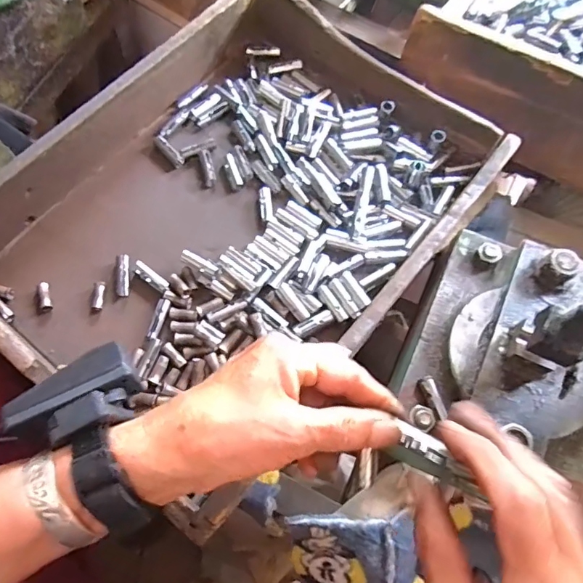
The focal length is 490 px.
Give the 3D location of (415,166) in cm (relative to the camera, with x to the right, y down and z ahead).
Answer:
(11.4, -11.6, 48.1)

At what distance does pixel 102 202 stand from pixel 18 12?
0.273 metres

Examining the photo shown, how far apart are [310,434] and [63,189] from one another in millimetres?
361

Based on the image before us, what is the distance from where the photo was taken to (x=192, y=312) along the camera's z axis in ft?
1.410

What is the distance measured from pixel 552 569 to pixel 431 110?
440 millimetres

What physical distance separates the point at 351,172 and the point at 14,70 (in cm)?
41.9

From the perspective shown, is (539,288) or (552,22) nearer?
(539,288)

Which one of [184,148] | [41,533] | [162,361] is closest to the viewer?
[41,533]

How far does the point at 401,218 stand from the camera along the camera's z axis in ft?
1.599

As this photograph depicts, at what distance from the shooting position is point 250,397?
0.242 metres

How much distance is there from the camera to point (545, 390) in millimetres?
396

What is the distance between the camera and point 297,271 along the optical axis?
44.8 centimetres

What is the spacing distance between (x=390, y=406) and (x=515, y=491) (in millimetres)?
80

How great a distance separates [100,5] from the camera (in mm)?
681

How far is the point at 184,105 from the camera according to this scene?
52.4 cm

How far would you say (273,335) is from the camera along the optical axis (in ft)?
0.899

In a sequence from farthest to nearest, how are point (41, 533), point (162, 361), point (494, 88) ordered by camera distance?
point (494, 88) > point (162, 361) > point (41, 533)

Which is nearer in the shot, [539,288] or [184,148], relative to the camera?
[539,288]

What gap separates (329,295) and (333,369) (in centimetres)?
17.7

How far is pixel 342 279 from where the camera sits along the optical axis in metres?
0.452

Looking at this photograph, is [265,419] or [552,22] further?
[552,22]

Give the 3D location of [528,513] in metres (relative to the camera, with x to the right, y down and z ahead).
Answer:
(0.095, 0.090, 0.204)

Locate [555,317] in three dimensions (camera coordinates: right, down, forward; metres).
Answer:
(0.180, 0.019, 0.359)
